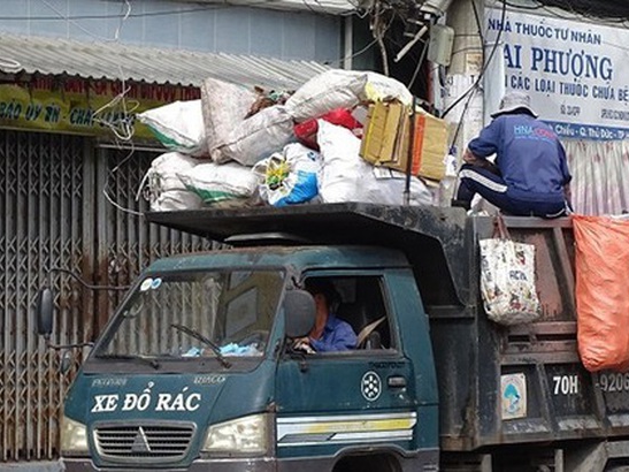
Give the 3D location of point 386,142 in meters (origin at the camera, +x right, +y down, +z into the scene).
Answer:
(0.39, -0.51, 8.56)

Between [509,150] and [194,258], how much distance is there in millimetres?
2075

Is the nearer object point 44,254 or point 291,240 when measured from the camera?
point 291,240

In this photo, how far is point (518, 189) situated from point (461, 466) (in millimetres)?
1697

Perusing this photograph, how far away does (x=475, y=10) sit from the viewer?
509 inches

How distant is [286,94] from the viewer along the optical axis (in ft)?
31.1

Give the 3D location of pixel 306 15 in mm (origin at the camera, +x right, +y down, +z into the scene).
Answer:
(-72, -1978, 14167)

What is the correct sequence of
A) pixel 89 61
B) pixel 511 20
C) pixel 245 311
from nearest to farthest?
pixel 245 311 < pixel 89 61 < pixel 511 20

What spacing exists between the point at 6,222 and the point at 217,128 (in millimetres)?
3673

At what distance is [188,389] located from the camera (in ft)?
25.5

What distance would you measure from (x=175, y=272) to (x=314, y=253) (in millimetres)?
855

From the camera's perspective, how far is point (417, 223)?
845 centimetres

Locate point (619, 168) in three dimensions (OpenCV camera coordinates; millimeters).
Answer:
(2119, -468, 10935)

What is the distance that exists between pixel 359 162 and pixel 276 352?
1.30 meters

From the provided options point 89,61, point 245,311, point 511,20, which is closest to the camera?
point 245,311

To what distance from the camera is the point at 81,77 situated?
1118 cm

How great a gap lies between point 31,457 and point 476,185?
4.71 meters

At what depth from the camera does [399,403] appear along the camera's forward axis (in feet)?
26.9

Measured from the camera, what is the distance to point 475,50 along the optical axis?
1291 cm

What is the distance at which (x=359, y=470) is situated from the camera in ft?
27.3

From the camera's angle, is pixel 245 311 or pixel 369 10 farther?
pixel 369 10

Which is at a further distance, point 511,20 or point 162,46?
point 511,20

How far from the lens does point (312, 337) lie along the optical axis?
8.10 meters
